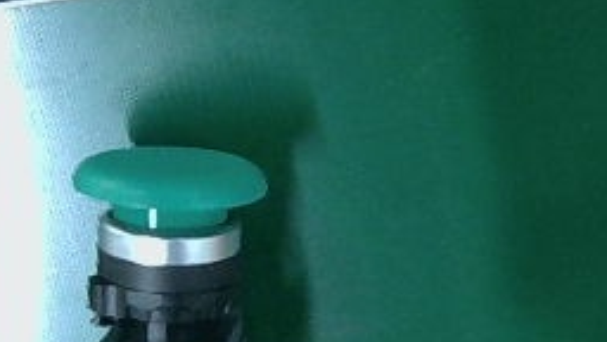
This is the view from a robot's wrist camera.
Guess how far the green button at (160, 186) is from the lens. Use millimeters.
About 214 mm

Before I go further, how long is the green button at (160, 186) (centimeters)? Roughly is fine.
About 4 cm

